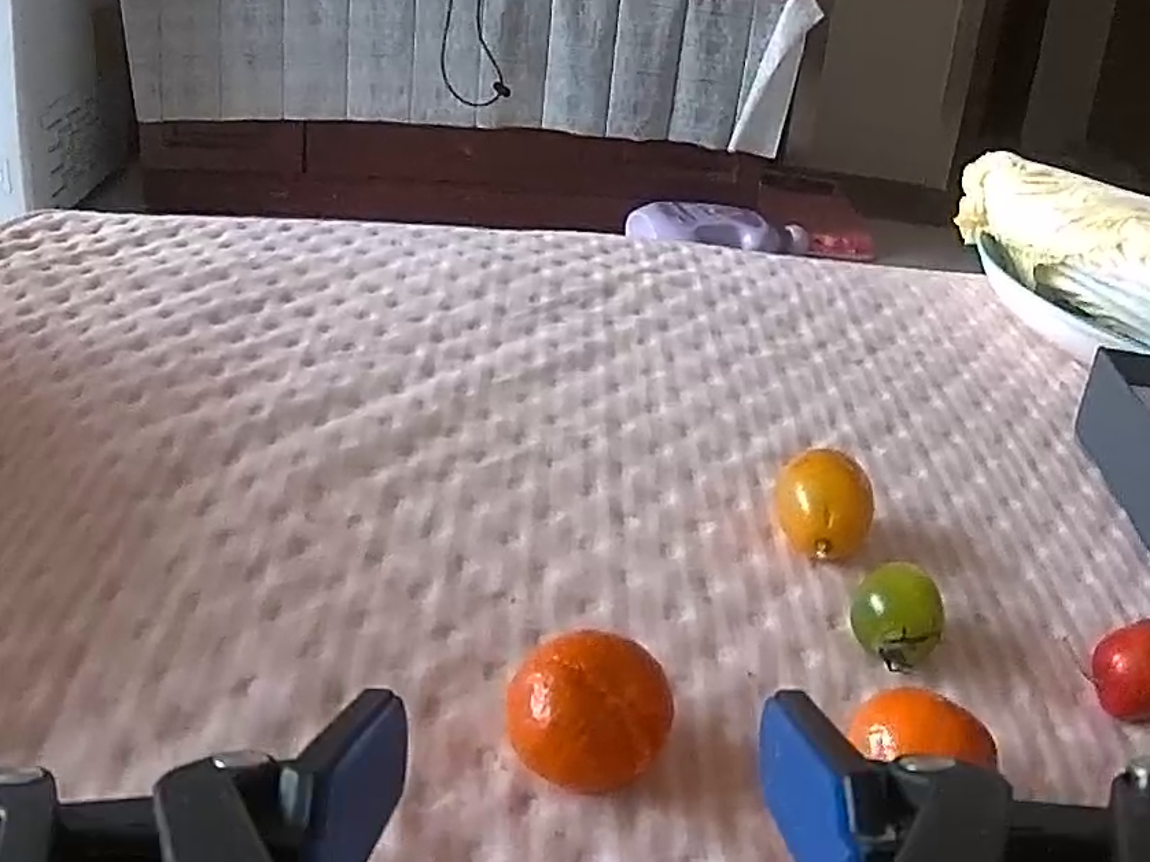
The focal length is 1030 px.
Seen from the camera, in which direction would pushing the orange stemmed persimmon-like fruit at (590, 693) sideways never bring it nearer to the green tomato at (896, 612): left or right?

Left.

Is the x-value of the green tomato at (896, 612) larger than that of the red fruit at (1139, 669) in the image?

No.

After a horizontal flip of the picture, which one should I tell a viewer is the rightmost, the red fruit at (1139, 669) or the orange stemmed persimmon-like fruit at (590, 693)?

The orange stemmed persimmon-like fruit.

